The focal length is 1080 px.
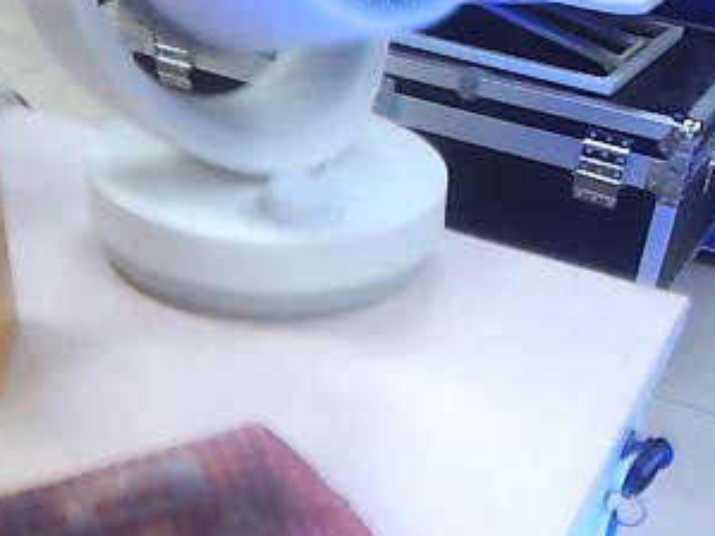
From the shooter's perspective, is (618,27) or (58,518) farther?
(618,27)

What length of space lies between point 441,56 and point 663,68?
0.405 metres

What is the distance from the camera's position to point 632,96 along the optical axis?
177.2 centimetres

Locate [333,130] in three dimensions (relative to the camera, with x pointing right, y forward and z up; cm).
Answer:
(-1.4, 62.7, 7.8)

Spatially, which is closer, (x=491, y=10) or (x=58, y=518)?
(x=58, y=518)

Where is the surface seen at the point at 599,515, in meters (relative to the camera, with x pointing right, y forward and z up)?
(0.114, 0.504, -0.117)

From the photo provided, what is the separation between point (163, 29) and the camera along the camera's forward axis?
56.4 centimetres

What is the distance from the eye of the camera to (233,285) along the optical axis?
0.558 m

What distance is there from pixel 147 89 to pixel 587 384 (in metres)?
0.265

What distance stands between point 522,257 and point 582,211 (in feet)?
3.921

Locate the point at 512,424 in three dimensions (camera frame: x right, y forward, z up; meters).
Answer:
(0.073, 0.506, -0.074)

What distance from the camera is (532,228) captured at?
6.145 ft

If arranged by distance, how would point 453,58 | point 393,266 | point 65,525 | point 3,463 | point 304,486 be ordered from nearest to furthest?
point 65,525 < point 304,486 < point 3,463 < point 393,266 < point 453,58

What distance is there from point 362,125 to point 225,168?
11.2cm

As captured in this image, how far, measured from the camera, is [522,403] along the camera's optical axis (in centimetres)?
52.3

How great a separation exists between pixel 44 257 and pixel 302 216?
15.9 cm

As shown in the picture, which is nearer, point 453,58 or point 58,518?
point 58,518

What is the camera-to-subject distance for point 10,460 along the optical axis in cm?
45.7

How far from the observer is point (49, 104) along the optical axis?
2890mm

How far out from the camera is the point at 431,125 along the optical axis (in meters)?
1.877

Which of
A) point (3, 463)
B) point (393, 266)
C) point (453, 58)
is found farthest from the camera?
point (453, 58)

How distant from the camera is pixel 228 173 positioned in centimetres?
59.8

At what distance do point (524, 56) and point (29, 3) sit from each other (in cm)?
137.8
